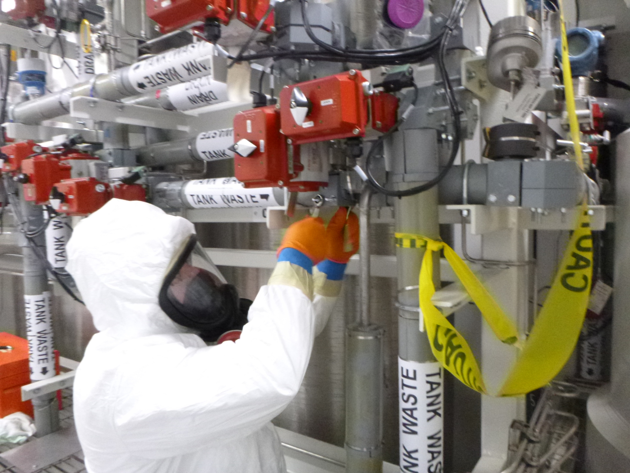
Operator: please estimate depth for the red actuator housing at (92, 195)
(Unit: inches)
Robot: 63.3 inches
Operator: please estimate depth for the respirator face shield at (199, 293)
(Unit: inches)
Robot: 43.4 inches
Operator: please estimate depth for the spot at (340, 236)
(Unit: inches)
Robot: 48.2 inches
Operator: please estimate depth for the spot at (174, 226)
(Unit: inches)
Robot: 42.9 inches
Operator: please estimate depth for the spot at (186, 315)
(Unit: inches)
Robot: 42.3 inches
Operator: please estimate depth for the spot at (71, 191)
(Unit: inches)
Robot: 62.6 inches
